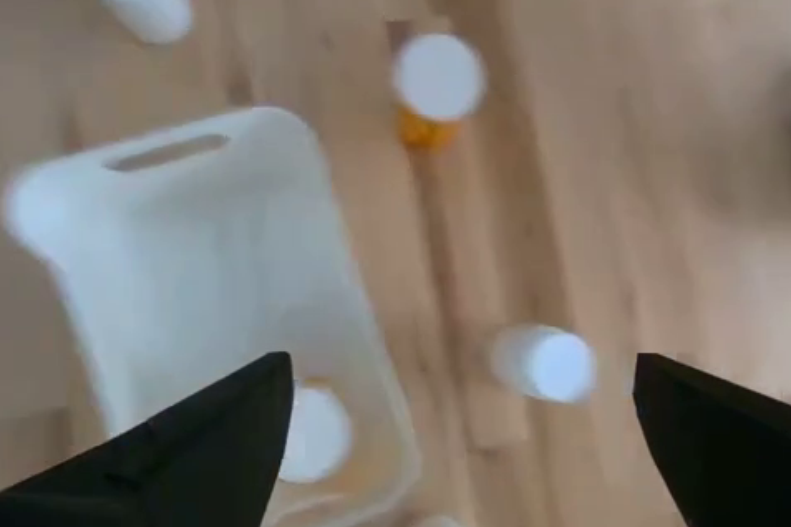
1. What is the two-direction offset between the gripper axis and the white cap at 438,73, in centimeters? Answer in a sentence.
To line the gripper up with the white cap at 438,73 in its own frame, it should move 0.1 cm to the left and 5.9 cm up.
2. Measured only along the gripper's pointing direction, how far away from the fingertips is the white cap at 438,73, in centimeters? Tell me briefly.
20.2 cm more.
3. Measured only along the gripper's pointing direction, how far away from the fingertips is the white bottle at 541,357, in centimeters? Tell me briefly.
14.0 cm more.
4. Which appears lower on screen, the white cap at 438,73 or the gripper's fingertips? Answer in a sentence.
In the image, the gripper's fingertips appear lower than the white cap at 438,73.
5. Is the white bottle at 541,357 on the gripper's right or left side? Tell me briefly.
The white bottle at 541,357? right.
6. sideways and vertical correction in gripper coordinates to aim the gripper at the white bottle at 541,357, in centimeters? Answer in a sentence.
Shift 4.9 cm to the right and 7.3 cm down.
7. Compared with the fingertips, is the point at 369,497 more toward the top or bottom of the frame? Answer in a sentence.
The point at 369,497 is closer to the bottom edge than the fingertips.
